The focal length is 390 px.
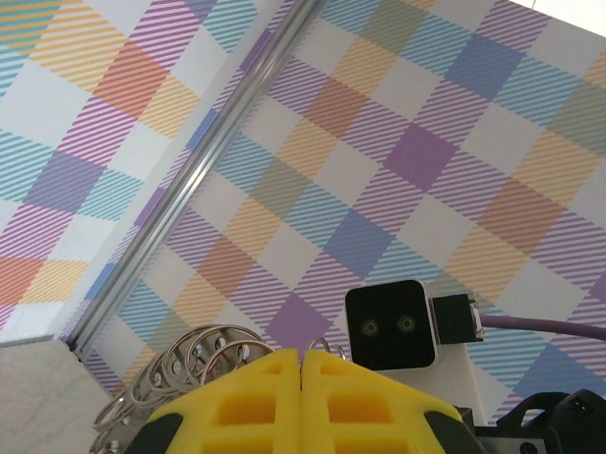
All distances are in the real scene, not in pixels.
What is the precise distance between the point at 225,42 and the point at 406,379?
0.609 m

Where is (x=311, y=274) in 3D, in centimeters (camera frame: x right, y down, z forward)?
(1.4, 8.2, 66.5)

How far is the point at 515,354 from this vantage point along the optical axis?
560 millimetres

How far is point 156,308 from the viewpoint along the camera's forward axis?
747 millimetres

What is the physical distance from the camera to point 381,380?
0.244 ft

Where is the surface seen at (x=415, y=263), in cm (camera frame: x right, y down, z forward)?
(17.9, 5.9, 61.7)

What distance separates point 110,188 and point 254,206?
243 mm

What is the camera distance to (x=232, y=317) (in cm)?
69.8

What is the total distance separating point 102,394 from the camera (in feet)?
2.170

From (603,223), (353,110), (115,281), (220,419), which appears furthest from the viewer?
(115,281)

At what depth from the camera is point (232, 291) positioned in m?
0.705

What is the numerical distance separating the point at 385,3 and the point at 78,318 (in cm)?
82.8

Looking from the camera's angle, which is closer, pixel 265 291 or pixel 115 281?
pixel 265 291

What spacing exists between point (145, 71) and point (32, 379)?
0.507 m

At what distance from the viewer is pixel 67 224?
594 millimetres

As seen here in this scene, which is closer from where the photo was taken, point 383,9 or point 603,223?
point 603,223

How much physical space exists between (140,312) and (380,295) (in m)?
0.684

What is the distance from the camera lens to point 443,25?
64.9 cm

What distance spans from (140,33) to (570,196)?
0.645 m

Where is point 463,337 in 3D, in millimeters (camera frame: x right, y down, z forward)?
(76, 52, 182)

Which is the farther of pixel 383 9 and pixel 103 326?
pixel 103 326

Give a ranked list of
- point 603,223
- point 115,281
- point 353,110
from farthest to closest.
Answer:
1. point 115,281
2. point 353,110
3. point 603,223

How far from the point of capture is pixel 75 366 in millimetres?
679
